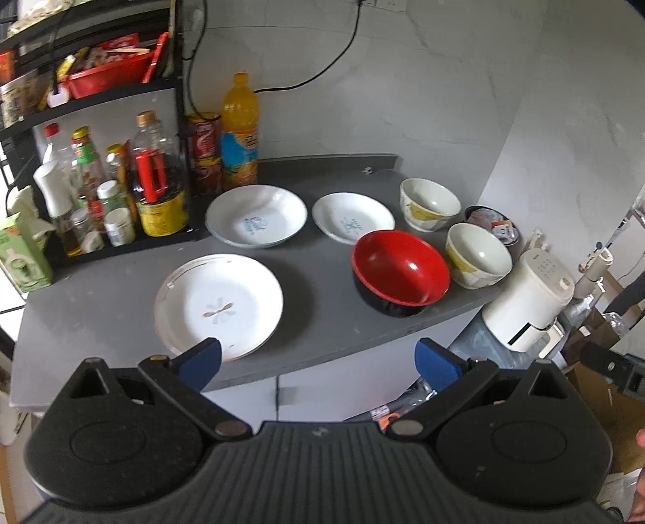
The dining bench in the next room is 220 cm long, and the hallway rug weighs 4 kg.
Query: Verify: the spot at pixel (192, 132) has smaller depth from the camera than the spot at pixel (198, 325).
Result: No
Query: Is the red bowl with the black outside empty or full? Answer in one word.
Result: Empty
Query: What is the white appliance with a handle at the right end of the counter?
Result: A rice cooker or kettle-like appliance
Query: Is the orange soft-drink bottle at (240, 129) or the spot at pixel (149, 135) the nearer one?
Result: The spot at pixel (149, 135)
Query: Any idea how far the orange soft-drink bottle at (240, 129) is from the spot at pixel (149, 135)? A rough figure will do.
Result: ~0.19 m
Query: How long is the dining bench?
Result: 220 cm
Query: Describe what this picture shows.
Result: A robot gripper with blue-tipped fingers is in front of a grey kitchen counter holding several bowls and plates, with a black rack of bottles and condiments on the left and a white appliance on the right.
